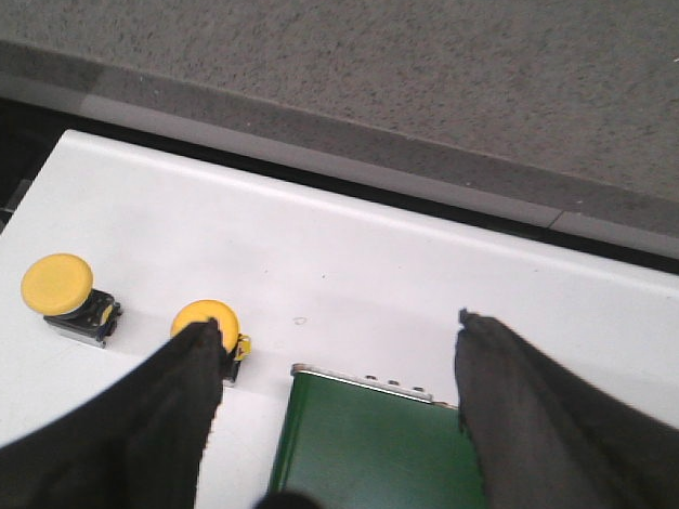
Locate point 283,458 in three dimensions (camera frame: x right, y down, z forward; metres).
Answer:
(-0.030, 0.108, 0.288)

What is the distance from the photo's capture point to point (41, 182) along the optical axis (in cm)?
42.0

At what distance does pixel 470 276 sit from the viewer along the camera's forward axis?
16.70 inches

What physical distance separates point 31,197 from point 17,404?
0.520ft

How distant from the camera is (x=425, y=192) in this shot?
431mm

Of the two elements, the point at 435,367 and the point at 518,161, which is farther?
the point at 435,367

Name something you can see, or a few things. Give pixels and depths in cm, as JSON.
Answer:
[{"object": "green conveyor belt", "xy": [370, 449], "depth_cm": 29.3}]

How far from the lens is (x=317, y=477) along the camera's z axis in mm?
284

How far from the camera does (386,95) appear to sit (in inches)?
14.77

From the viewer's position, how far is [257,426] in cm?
35.2

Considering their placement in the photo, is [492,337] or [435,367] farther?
[435,367]

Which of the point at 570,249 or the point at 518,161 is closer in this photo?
the point at 518,161

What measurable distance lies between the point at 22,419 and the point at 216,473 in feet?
0.420

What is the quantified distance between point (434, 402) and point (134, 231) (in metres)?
0.257

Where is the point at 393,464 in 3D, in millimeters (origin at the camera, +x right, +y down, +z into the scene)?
(29, 112, 291)

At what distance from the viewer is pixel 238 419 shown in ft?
1.157

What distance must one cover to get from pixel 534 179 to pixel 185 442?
32.9 cm

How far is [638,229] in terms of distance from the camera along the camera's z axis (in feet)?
1.331
